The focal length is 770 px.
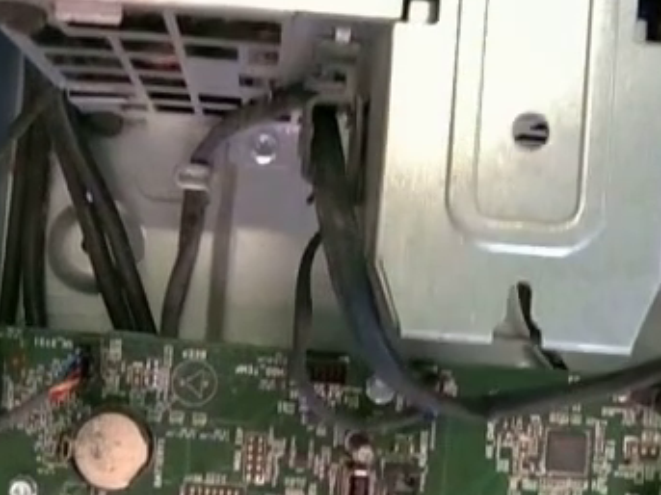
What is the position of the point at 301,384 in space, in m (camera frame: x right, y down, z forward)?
(-0.008, 0.037, 0.206)

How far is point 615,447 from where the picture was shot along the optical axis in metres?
0.21

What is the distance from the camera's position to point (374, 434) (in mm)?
208

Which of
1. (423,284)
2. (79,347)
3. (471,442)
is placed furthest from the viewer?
(471,442)

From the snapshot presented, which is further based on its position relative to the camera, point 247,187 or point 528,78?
point 247,187

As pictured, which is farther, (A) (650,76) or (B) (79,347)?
(B) (79,347)

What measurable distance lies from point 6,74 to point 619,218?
159 millimetres

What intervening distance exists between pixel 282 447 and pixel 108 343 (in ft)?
0.18

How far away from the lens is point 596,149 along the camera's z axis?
0.13 m

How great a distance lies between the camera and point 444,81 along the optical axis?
131 millimetres

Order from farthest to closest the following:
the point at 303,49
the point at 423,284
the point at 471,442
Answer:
the point at 471,442 → the point at 303,49 → the point at 423,284

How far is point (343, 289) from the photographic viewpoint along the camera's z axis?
0.458ft

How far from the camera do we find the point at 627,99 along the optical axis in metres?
0.13

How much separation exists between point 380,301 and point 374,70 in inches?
1.65

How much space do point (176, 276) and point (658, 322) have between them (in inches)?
5.56

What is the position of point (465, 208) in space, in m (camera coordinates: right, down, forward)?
(0.022, -0.006, 0.130)

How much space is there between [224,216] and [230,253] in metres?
0.01

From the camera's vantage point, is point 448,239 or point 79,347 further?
point 79,347

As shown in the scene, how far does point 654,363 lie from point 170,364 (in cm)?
12.7

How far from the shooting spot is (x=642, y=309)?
0.13 meters

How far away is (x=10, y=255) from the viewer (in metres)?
0.21

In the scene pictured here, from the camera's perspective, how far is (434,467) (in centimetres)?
20.9

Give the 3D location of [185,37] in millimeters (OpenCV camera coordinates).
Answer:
(-29, -41, 150)
